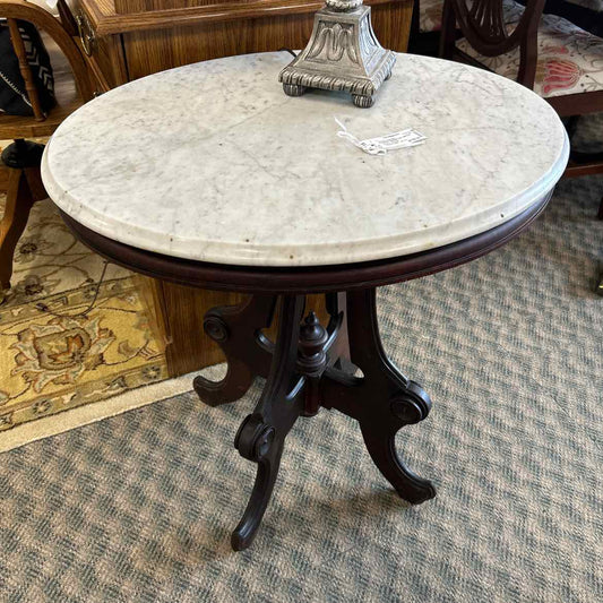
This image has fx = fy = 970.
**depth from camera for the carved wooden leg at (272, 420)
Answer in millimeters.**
1667 mm

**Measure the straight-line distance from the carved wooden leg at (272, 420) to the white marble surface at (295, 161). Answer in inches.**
18.9 in

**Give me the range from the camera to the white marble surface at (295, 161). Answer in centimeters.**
142.1 cm

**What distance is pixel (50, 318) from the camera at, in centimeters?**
224.9 cm

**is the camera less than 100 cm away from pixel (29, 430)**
no

